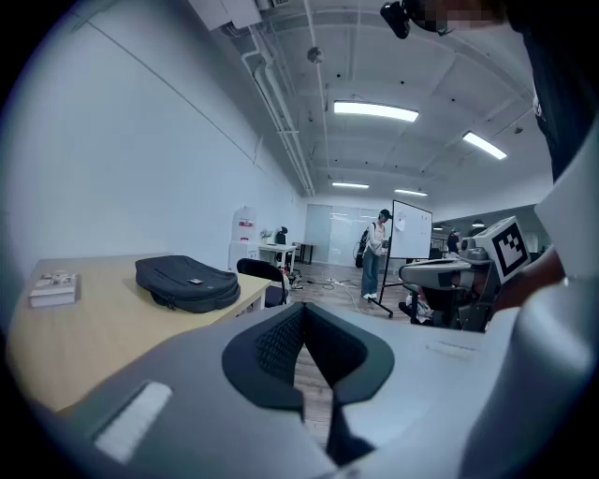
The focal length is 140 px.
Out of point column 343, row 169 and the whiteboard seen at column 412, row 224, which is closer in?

the whiteboard seen at column 412, row 224

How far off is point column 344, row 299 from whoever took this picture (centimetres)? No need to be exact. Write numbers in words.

two hundred sixteen centimetres

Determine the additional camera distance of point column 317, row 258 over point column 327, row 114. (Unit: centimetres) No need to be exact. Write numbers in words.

two hundred fifty-two centimetres

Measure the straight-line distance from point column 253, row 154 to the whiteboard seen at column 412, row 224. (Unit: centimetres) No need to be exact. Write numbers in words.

two hundred sixty-six centimetres

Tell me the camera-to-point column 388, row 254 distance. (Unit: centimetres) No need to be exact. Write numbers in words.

one hundred eighty-two centimetres

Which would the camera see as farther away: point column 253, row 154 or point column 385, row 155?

point column 385, row 155

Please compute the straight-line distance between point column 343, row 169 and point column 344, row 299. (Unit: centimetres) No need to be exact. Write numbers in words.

three hundred seventy-two centimetres

